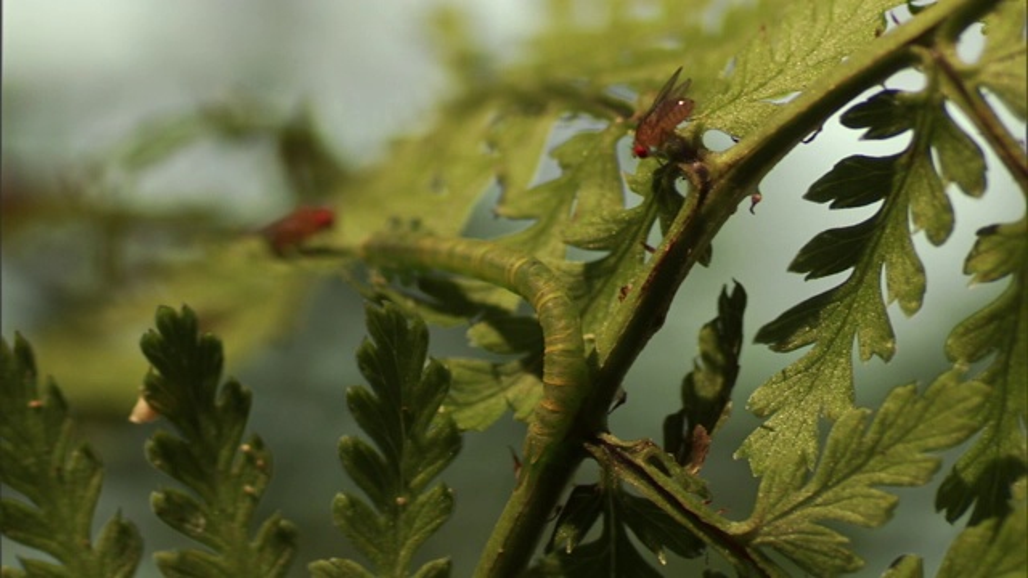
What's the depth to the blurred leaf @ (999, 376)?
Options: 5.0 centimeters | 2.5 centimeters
5.0 centimeters
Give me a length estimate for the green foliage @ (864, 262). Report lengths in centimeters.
1.3 centimeters
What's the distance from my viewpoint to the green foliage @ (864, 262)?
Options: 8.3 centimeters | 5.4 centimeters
5.4 centimeters
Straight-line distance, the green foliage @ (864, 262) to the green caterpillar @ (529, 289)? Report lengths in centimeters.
1.1 centimeters
